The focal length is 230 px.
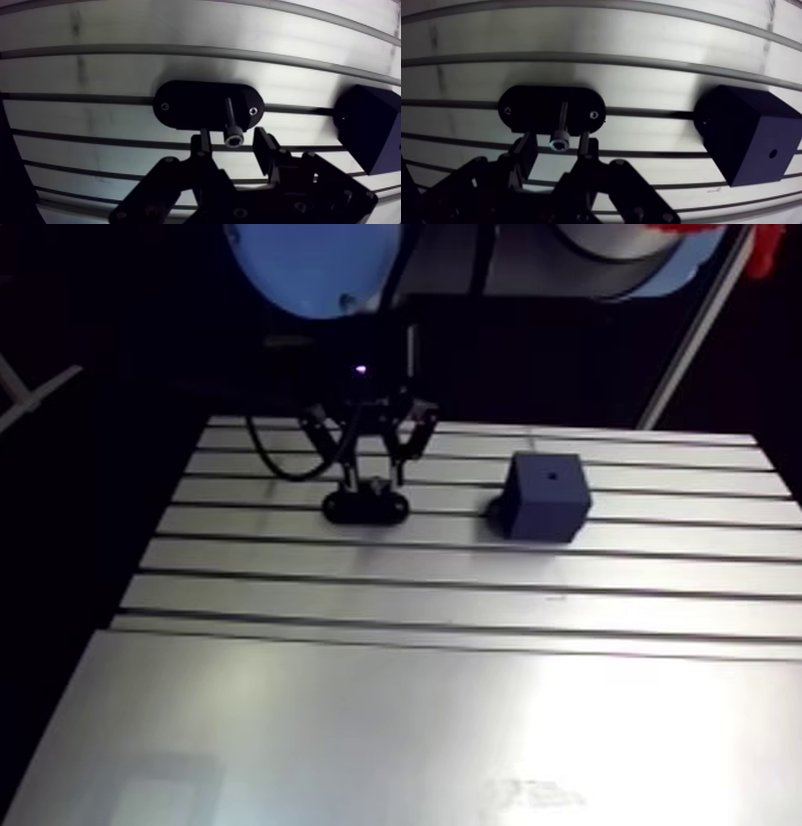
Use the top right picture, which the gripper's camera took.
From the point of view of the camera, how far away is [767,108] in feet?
0.53

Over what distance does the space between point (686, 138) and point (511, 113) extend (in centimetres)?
18.2

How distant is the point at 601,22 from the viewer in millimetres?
182

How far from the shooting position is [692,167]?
25.6cm

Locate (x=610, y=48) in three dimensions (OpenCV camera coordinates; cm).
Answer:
(1.0, -6.1, 19.2)

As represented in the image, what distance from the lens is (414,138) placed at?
236 millimetres

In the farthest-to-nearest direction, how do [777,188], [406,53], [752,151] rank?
[777,188] → [406,53] → [752,151]

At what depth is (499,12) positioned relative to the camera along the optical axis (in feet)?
0.57

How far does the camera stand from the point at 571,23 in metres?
0.18

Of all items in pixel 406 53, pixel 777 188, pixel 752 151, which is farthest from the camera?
pixel 777 188

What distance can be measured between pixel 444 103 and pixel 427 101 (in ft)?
0.10

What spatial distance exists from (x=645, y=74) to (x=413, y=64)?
25.9 cm

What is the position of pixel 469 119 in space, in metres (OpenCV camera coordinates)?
(-0.143, 0.002, 0.223)

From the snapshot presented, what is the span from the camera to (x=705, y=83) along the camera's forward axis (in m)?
0.21

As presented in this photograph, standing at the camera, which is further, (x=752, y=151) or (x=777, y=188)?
(x=777, y=188)

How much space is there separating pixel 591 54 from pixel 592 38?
18mm

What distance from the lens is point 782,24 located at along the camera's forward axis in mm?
174

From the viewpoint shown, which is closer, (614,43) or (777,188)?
(614,43)

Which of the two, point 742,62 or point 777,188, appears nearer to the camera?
point 742,62

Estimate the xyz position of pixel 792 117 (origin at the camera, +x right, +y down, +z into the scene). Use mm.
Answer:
(172, -1, 149)

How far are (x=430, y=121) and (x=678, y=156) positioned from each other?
300 mm

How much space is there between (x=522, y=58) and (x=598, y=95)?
8.0 cm

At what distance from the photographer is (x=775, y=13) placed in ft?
0.55
